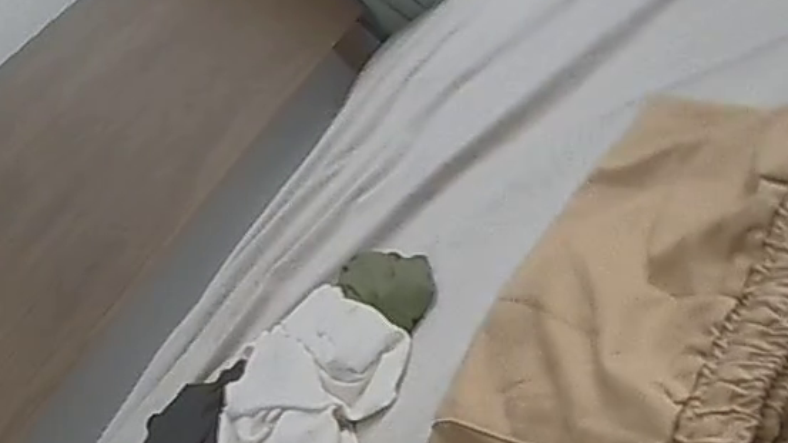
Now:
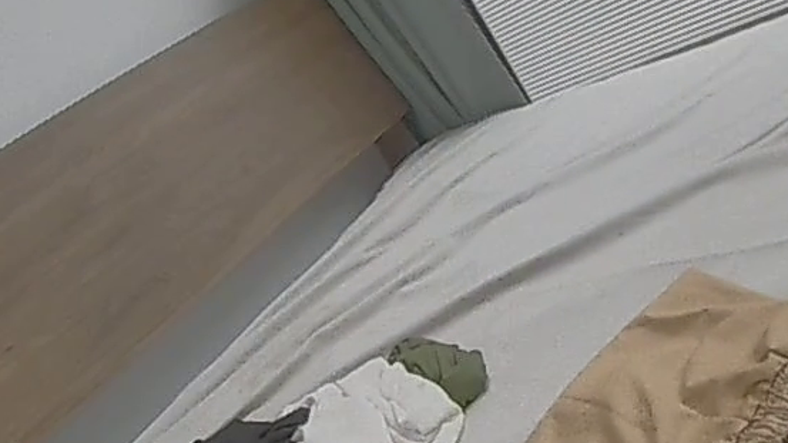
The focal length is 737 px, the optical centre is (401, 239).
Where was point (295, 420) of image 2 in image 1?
[230, 377]
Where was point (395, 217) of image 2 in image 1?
[356, 125]
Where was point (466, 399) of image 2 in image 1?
[411, 319]
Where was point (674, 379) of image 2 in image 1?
[637, 247]
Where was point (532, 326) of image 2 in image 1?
[484, 213]
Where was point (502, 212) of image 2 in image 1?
[457, 91]
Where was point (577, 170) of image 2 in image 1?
[534, 24]
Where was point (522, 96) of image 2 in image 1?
out of view
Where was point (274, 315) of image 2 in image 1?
[239, 259]
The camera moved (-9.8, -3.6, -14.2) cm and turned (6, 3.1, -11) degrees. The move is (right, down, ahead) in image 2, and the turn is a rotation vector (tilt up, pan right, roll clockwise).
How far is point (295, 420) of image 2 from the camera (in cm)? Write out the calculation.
In image 1: (230, 377)
Lens distortion: small
Without the rotation = (230, 377) rotated by (-6, -3.1, 11) degrees = (151, 420)
Shift in x = 151 - 295 = -144 px
Pixels from centre = 151 - 401 = -250 px
Depth = (focal length × move right - pixels from centre × move ahead) / shift = (737 × (-9.8) - (-250) × (-14.2)) / (-144) = (-7222.6 - 3550) / (-144) = -10772.6 / (-144) = 74.8 cm
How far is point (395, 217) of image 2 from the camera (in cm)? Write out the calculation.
In image 1: (356, 125)
Lens distortion: small
Without the rotation = (356, 125) rotated by (-6, -3.1, 11) degrees = (332, 192)
Shift in x = 332 - 395 = -63 px
Pixels from centre = 332 - 401 = -69 px
Depth = (focal length × move right - pixels from centre × move ahead) / shift = (737 × (-9.8) - (-69) × (-14.2)) / (-63) = (-7222.6 - 979.8) / (-63) = -8202.4 / (-63) = 130.2 cm
